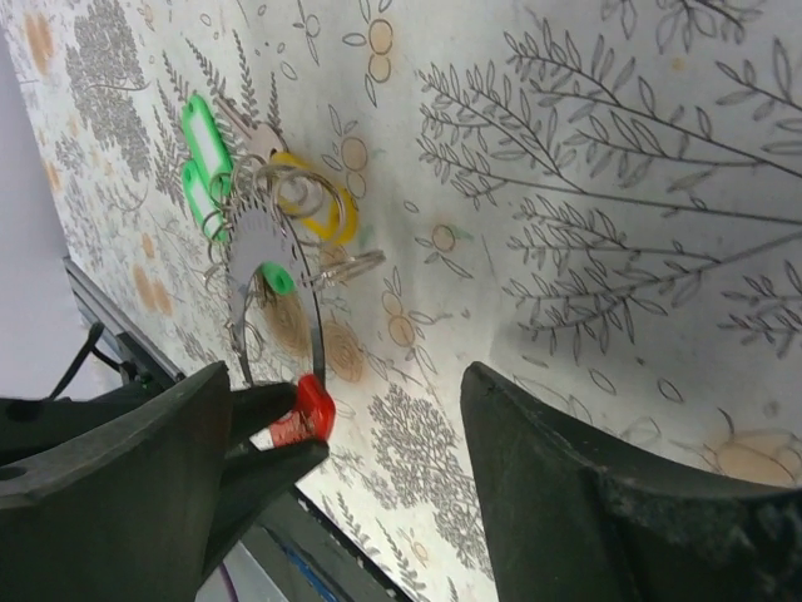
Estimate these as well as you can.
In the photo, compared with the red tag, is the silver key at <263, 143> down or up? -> up
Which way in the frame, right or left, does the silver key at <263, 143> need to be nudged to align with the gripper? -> right
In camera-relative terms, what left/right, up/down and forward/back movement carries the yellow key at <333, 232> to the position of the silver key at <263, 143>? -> 2.8 cm to the left, 3.8 cm up, 2.1 cm forward
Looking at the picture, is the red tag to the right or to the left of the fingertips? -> left
